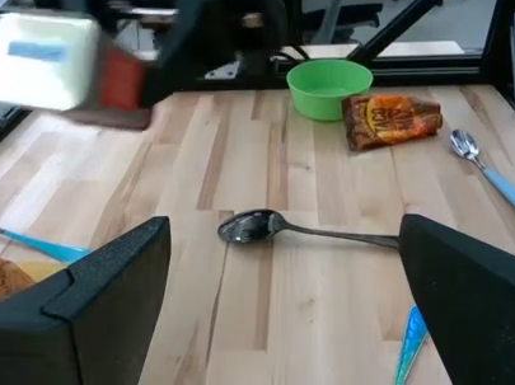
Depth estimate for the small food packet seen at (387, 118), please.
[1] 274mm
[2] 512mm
2
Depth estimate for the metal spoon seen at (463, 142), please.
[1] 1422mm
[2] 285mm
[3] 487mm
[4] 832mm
3
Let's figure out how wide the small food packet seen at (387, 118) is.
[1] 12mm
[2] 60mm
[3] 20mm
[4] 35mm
2
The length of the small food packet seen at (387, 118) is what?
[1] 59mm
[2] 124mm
2
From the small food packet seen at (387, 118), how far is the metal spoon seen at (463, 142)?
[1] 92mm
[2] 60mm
1
